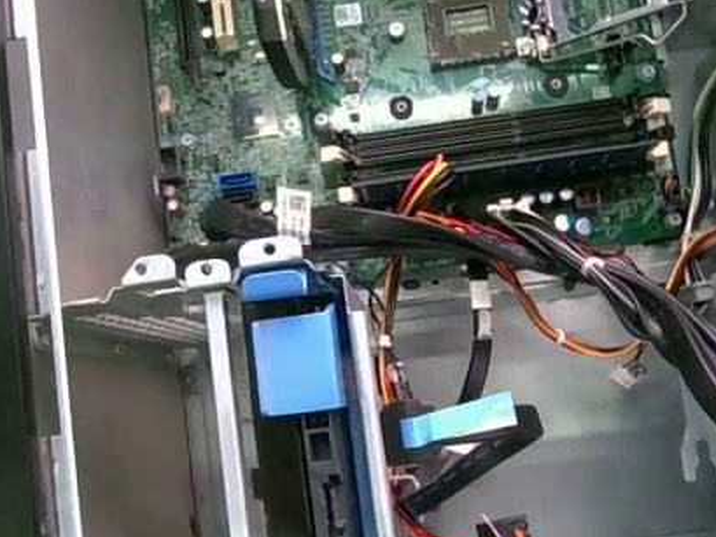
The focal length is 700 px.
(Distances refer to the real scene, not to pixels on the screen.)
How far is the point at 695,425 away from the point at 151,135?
27.6 cm

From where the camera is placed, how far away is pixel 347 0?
1.165 ft

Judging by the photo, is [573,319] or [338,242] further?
[573,319]

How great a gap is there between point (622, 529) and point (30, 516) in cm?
26.1

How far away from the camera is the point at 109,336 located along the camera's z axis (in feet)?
0.87

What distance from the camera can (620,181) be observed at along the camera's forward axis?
1.073 ft

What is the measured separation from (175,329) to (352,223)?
81 millimetres

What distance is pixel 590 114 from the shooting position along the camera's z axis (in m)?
0.33

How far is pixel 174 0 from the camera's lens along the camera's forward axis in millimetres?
359

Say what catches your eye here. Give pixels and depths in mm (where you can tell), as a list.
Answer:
- cage (151, 313): 230 mm
- blue flat wire (464, 425)

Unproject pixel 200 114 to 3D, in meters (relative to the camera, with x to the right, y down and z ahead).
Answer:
(-0.077, -0.075, 0.351)

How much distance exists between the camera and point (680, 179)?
0.33 metres

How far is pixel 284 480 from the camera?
0.18 meters

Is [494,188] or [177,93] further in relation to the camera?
[177,93]

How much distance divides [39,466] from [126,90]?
19.9 cm

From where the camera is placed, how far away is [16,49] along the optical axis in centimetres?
19.6

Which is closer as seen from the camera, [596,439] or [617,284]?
[617,284]

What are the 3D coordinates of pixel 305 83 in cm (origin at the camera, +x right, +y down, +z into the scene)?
(-2.4, -8.3, 32.5)
